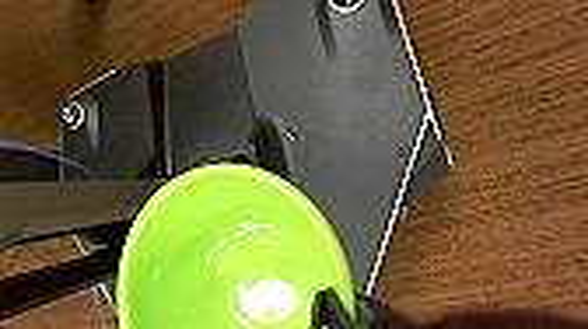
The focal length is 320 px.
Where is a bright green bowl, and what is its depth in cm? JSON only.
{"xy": [232, 253], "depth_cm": 17.3}
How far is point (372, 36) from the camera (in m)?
0.415
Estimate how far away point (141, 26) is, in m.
0.886
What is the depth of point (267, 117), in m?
0.455
